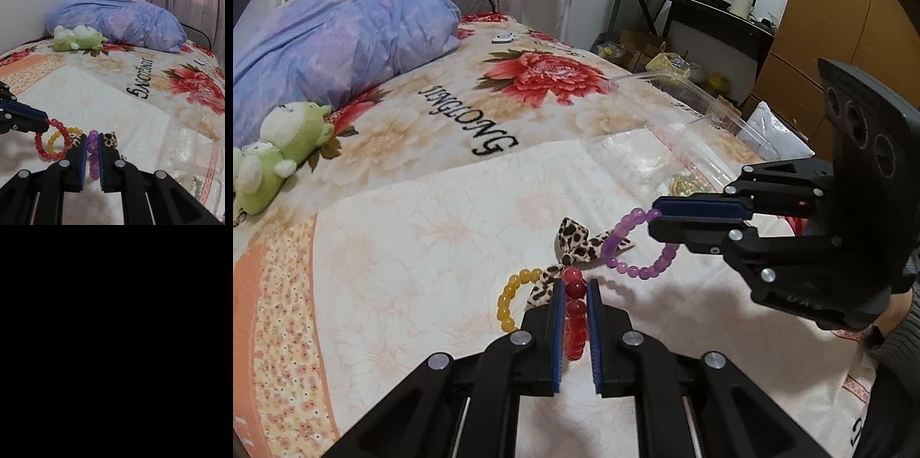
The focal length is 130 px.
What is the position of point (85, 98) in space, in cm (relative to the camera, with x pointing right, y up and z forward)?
(-6.1, 3.1, 28.9)

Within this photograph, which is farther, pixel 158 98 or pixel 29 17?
pixel 29 17

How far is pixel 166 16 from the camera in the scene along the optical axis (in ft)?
1.79

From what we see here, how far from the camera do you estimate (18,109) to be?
118 millimetres

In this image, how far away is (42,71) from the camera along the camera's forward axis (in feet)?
1.16

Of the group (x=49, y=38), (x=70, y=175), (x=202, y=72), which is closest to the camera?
(x=70, y=175)

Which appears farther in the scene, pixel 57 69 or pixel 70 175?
pixel 57 69

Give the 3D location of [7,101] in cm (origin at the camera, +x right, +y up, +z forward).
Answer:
(-11.5, 1.1, 11.3)

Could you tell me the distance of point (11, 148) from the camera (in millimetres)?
178

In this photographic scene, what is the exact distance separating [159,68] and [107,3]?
0.53m

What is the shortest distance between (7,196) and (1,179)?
0.530 feet

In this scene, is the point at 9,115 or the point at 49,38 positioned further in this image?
the point at 49,38

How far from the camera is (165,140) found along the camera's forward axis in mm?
231

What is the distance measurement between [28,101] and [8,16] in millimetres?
597

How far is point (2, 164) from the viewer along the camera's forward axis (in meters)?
0.15

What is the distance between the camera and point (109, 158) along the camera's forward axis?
0.289 feet

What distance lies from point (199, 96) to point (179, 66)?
0.20 meters

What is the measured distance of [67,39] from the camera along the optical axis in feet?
1.46

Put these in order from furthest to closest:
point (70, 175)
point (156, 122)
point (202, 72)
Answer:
1. point (202, 72)
2. point (156, 122)
3. point (70, 175)

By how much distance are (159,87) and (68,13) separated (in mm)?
597

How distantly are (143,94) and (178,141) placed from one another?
0.467 ft

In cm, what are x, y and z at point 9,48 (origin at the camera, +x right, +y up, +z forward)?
(-56.6, 36.0, 51.2)

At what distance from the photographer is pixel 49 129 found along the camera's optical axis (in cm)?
22.7
